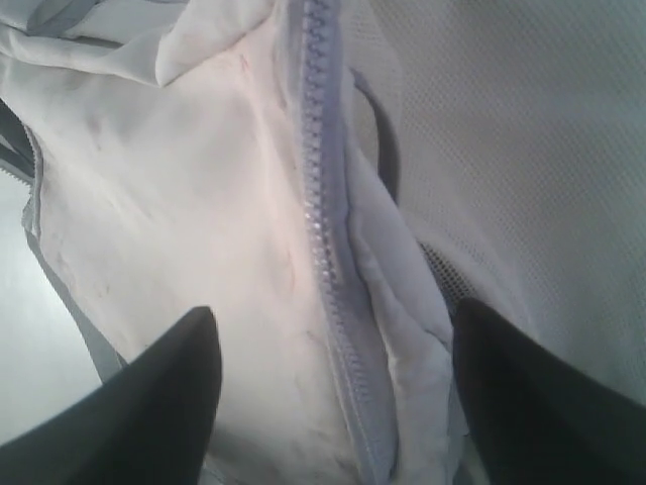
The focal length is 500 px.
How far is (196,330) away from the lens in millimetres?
104

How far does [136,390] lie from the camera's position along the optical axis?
0.273 ft

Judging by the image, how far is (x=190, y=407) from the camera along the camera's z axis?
0.326 feet

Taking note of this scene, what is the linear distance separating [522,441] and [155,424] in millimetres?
61

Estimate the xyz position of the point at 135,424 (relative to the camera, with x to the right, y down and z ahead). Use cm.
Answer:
(-2.8, 3.0, 7.5)

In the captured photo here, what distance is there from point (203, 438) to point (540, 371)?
7.0cm

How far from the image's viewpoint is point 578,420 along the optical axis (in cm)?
6.9

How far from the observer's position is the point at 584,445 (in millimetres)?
63

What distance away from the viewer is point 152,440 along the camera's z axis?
0.081 meters

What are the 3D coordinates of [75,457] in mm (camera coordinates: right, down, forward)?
(-31, 30, 64)

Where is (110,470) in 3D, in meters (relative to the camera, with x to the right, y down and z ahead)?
(-0.028, 0.033, 0.066)

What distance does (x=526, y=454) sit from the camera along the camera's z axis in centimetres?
8.2

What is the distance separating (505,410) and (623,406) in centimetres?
2.2

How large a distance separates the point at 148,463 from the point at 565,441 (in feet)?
0.203

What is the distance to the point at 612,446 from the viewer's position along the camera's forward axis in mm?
62

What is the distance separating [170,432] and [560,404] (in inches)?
2.56

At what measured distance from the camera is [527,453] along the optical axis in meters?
0.082

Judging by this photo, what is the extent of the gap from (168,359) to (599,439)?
0.231 feet
